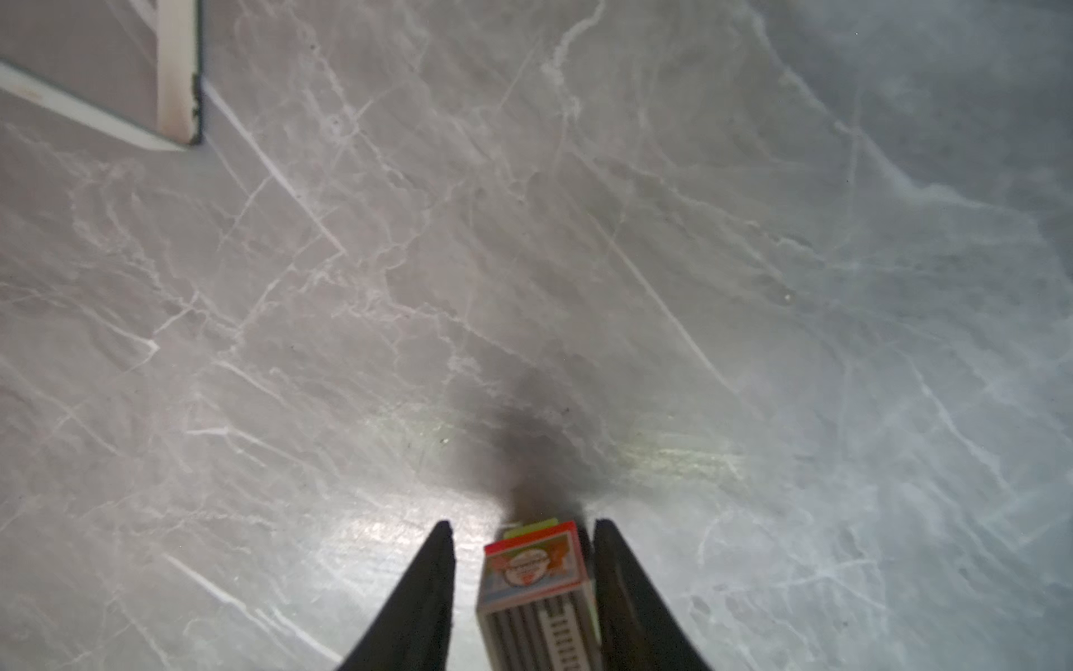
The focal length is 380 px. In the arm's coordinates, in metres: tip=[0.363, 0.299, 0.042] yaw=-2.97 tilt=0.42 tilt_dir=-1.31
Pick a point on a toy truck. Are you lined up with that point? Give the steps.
Toy truck: at (536, 585)
Where the gripper would land: (530, 490)
Offset right in the picture ≈ 0.002 m
Offset up in the picture ≈ -0.011 m
Picture right, in the arm's axes = (cos(yaw), sin(yaw)) = (cos(-2.97), sin(-2.97)) = (-0.985, -0.171)
Picture up, in the arm's axes = (-sin(yaw), cos(yaw)) = (0.171, -0.985)
Move = offset right × picture right + offset up × picture up = 0.002 × (-0.985, -0.171) + (-0.011) × (0.171, -0.985) = (-0.004, 0.010) m
Goal = tip + move = (0.363, 0.299) + (-0.004, 0.010) = (0.359, 0.309) m
Length of the move = √((-0.004)² + 0.010²) = 0.011 m
Lined up (within 0.02 m)? 0.011 < 0.02, so yes
